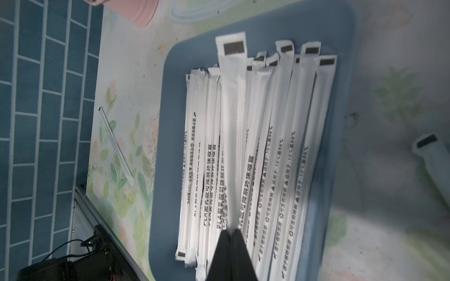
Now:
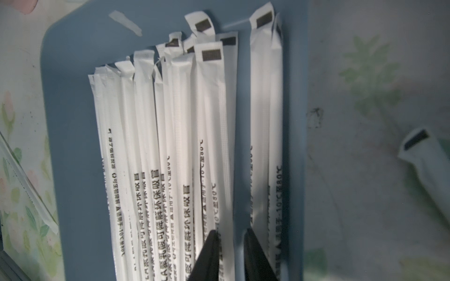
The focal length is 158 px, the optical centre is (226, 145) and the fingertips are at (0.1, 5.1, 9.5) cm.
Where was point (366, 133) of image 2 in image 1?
[390, 134]
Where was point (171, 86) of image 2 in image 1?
[253, 88]
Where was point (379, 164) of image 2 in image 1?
[397, 156]
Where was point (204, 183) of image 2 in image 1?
[267, 157]
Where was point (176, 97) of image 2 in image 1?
[255, 96]
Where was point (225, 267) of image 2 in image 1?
[271, 215]
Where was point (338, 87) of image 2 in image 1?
[372, 100]
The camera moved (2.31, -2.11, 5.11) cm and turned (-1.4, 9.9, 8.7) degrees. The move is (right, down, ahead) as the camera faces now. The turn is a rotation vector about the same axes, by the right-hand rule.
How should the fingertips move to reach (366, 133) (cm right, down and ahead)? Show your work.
In image 1: (390, 134)
Lens distortion: small
With the camera's turn undone = (390, 134) rotated by (1.4, -9.9, -8.7) degrees = (339, 112)
Disparity in x = 339 - 366 = -27 px
Pixels from centre = 339 - 226 = 113 px
Depth = (focal length * move right - pixels from centre * move ahead) / disparity = (158 * 2.31 - 113 * 5.11) / (-27) = (364.98 - 577.43) / (-27) = -212.45 / (-27) = 7.9 cm
Right of the camera = (x - centre x) * depth / focal length = (366 - 226) * 7.9 / 158 = 7.0 cm
Down from the camera = (y - centre y) * depth / focal length = (133 - 145) * 7.9 / 158 = -0.6 cm
From the fingertips = (right, down, depth) - fingertips = (7.0, -0.6, 7.9) - (0.1, 5.1, 9.5) = (6.9, -5.7, -1.6) cm
Would closing now pinch that exact spot? no
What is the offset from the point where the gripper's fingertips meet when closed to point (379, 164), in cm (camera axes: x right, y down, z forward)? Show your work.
In image 1: (397, 156)
Lens distortion: small
With the camera's turn undone = (397, 156) rotated by (1.4, -9.9, -8.7) degrees = (346, 130)
Disparity in y = 130 - 164 = -34 px
Pixels from centre = 130 - 145 = -15 px
Depth = (focal length * move down - pixels from centre * move ahead) / disparity = (158 * (-2.11) - (-15) * 5.11) / (-34) = (-333.38 - (-76.65)) / (-34) = -256.73 / (-34) = 7.6 cm
Right of the camera = (x - centre x) * depth / focal length = (379 - 226) * 7.6 / 158 = 7.4 cm
Down from the camera = (y - centre y) * depth / focal length = (164 - 145) * 7.6 / 158 = 0.9 cm
From the fingertips = (right, down, depth) - fingertips = (7.4, 0.9, 7.6) - (0.1, 5.1, 9.5) = (7.3, -4.2, -1.9) cm
Would closing now pinch that exact spot? no
